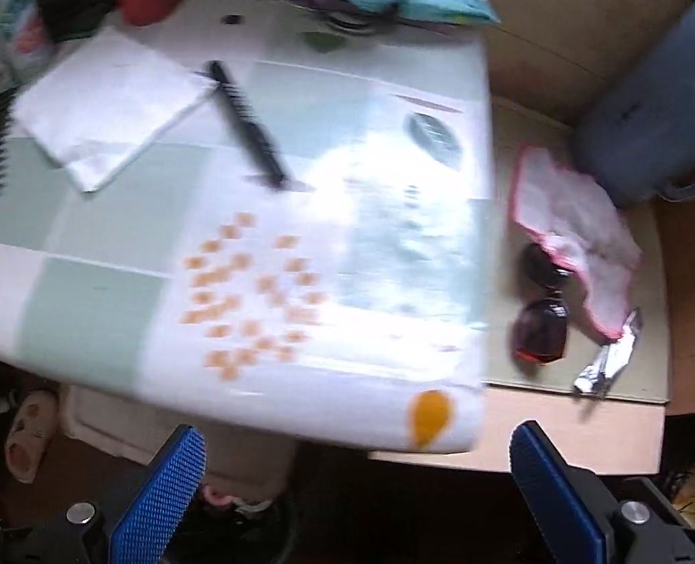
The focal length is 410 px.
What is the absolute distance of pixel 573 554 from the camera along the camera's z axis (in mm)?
63

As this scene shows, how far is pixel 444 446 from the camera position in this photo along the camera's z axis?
225mm

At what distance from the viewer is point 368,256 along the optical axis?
0.257 metres

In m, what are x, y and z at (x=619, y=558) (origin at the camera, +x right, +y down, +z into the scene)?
(0.054, 0.053, 0.055)

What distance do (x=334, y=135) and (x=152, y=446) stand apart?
1.144ft

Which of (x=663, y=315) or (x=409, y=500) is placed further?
(x=409, y=500)

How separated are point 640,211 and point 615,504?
1.969 feet

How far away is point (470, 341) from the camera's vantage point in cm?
24.6

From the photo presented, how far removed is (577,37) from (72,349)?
0.624 metres

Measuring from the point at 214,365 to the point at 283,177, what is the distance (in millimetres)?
126

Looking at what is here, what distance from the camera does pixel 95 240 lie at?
236 millimetres

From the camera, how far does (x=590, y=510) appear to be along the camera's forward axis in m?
0.065

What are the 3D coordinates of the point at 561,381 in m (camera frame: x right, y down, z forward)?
(0.235, 0.106, 0.401)

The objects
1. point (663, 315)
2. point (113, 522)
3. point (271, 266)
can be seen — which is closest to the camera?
point (113, 522)

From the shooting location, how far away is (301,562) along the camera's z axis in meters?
0.792

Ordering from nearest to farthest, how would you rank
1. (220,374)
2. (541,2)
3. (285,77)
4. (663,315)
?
(220,374)
(285,77)
(541,2)
(663,315)

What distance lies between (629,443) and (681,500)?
0.576 ft

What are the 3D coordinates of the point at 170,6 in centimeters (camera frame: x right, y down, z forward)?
(-16.9, -26.9, 30.7)

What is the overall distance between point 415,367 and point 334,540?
2.639 ft

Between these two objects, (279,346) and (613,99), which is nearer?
(279,346)

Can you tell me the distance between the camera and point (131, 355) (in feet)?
0.704

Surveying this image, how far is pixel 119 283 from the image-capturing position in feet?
0.752

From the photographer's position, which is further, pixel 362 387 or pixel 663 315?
pixel 663 315
